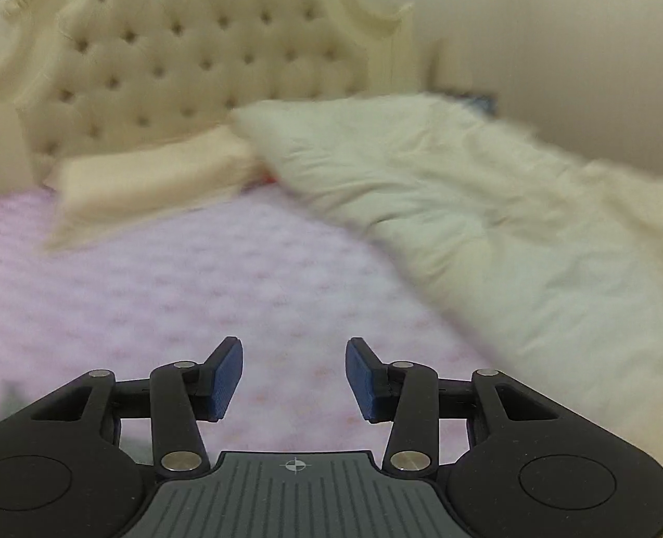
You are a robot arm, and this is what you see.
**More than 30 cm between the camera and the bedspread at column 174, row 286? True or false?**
true

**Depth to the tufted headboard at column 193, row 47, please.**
Around 107.4 cm.

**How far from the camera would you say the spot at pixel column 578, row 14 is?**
Approximately 129.2 cm.

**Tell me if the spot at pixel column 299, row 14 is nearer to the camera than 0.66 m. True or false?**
false

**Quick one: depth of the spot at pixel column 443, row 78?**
162.0 cm from the camera.

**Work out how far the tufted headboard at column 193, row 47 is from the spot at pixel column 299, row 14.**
Straight line: 40.7 cm.

